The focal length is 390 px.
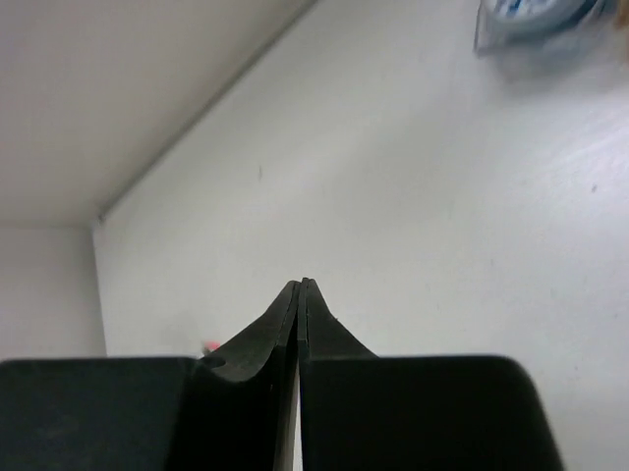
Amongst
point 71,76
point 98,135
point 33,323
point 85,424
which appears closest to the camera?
point 85,424

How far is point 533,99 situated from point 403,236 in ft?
0.502

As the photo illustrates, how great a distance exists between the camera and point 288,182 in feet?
1.517

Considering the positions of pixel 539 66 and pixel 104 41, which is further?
pixel 104 41

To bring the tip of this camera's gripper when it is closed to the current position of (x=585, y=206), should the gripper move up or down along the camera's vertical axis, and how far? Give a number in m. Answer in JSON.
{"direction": "up", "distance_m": 0.042}

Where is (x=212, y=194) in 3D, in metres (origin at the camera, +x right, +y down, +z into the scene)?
(-0.148, -0.062, 0.555)

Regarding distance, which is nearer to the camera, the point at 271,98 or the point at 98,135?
the point at 271,98

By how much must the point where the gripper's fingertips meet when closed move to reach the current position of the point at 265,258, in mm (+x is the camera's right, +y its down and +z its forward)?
(-57, 6, 330)

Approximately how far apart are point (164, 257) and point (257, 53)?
0.344 meters

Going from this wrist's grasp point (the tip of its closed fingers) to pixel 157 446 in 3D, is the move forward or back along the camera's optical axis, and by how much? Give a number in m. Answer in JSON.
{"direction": "back", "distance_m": 0.116}

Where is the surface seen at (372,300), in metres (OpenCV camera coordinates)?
(0.055, 0.061, 0.381)

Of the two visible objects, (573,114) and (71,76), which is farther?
(71,76)

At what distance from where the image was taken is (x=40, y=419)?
3.1cm

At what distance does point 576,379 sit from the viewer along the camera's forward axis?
27.4 centimetres

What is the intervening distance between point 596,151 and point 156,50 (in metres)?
0.480

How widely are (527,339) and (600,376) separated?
0.162ft

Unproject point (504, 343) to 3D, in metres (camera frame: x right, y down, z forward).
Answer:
(0.149, 0.083, 0.304)

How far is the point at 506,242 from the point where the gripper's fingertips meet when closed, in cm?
22.4

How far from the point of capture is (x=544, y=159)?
0.294 meters

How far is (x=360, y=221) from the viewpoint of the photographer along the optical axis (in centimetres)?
39.5

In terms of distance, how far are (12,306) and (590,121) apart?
90.0 cm

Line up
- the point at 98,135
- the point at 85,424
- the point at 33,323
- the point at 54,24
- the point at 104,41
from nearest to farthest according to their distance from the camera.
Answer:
the point at 85,424 → the point at 54,24 → the point at 104,41 → the point at 98,135 → the point at 33,323

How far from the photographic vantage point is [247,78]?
52.4cm

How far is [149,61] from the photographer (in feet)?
1.612

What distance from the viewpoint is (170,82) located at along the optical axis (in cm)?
53.4

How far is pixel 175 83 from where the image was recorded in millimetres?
538

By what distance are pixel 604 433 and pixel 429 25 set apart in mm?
358
